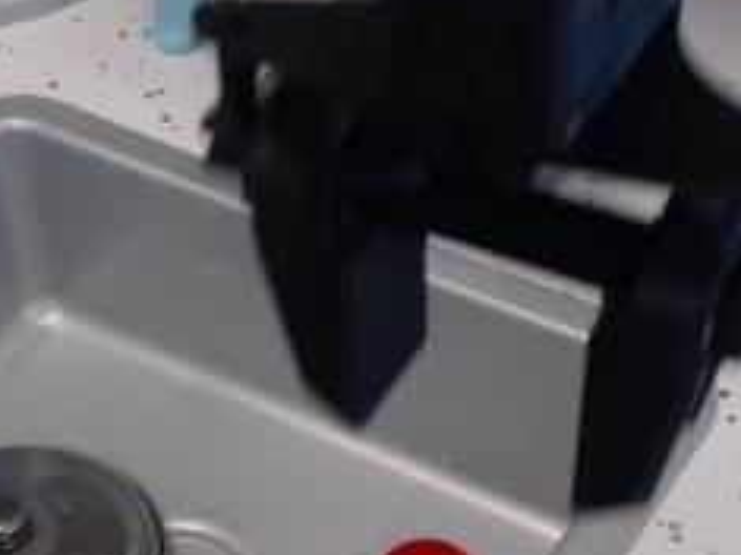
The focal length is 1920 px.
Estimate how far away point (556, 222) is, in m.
0.283
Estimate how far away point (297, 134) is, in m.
0.293
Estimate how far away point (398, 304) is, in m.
0.329
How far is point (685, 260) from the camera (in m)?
0.270
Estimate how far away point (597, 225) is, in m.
0.282
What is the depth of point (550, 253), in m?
0.286
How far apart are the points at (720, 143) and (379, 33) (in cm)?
5.6
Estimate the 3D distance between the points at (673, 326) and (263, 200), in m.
0.068
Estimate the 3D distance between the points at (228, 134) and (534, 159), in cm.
5.9
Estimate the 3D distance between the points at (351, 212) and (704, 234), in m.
0.057
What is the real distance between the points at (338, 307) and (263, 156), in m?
0.029
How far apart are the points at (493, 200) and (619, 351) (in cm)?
3.0
